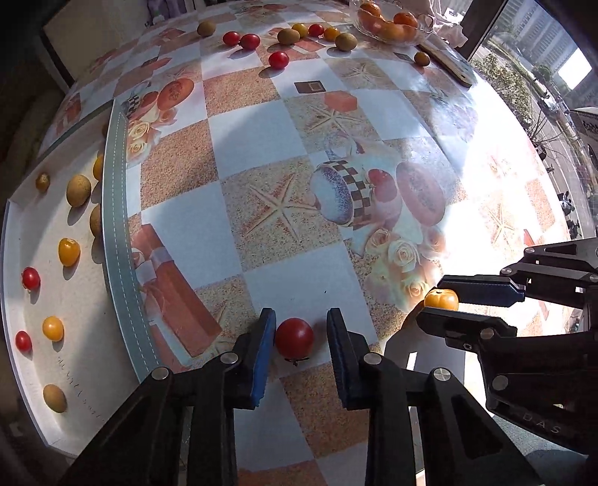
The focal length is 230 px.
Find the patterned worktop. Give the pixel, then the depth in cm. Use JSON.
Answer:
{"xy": [261, 123], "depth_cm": 15.3}

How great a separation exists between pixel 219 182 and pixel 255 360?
11.4cm

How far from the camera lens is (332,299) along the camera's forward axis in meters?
0.130

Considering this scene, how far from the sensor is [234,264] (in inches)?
5.16

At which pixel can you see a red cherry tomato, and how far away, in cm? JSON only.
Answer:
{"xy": [295, 337], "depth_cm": 10.8}

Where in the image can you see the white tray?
(86, 299)

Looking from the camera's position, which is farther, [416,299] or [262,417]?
[416,299]

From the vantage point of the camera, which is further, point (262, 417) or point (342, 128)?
point (342, 128)

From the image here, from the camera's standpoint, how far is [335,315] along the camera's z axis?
0.112 metres

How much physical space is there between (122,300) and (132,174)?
10.6cm

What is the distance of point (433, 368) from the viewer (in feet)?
0.406

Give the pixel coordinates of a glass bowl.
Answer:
(422, 33)

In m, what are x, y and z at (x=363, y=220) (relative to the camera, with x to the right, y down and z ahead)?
(0.040, -0.022, 0.142)

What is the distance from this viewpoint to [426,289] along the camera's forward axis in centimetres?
13.5

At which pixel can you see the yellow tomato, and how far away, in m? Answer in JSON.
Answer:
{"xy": [441, 299], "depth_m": 0.113}

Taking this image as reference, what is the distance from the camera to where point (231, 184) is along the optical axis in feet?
0.463

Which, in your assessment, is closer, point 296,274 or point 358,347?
point 358,347

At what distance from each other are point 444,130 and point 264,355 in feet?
0.777

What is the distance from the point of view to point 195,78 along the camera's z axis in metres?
0.165

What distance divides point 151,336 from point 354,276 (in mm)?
131

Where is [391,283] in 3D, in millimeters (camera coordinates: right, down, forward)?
(56, 17, 134)

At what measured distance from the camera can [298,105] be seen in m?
0.160
